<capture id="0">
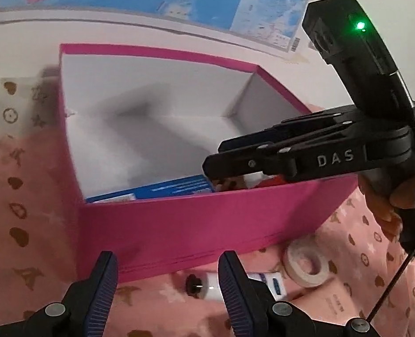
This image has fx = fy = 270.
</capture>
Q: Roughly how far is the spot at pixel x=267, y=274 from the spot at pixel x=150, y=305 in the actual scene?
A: Around 11.7cm, point to point.
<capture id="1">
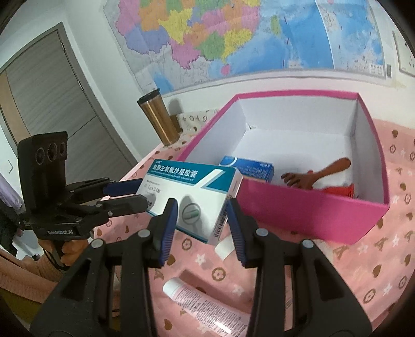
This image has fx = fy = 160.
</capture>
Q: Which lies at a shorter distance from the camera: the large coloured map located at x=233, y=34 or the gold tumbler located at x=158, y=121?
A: That would be the large coloured map.
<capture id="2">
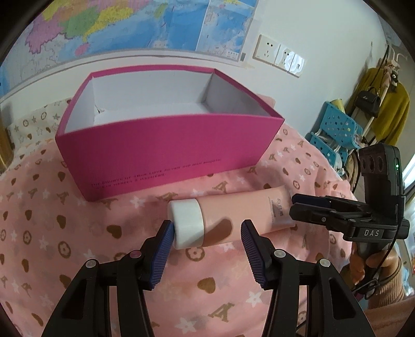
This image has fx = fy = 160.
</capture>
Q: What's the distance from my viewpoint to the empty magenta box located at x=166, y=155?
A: Depth: 17.2cm.
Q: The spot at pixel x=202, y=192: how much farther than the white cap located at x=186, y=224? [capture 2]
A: Estimated 10.2cm.
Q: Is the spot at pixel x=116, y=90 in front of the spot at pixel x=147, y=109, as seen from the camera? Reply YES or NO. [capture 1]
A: NO.
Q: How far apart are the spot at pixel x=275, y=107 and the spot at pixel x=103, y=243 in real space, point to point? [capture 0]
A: Close to 31.4cm.
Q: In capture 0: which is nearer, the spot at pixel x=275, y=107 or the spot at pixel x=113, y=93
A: The spot at pixel x=113, y=93 is the nearer one.
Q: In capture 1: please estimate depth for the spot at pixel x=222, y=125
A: Its depth is about 33.0cm.
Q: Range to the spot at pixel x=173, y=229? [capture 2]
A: 11.5cm from the camera.
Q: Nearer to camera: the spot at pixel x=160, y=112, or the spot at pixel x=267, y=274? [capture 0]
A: The spot at pixel x=267, y=274, I think.
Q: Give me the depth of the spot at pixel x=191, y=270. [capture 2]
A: Somewhere near 14.6cm.
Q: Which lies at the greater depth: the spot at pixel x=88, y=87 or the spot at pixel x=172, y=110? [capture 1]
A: It would be the spot at pixel x=88, y=87.
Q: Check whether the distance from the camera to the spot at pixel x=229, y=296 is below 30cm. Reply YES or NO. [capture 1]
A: YES.
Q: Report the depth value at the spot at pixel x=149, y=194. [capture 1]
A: Roughly 15.5cm from the viewpoint.
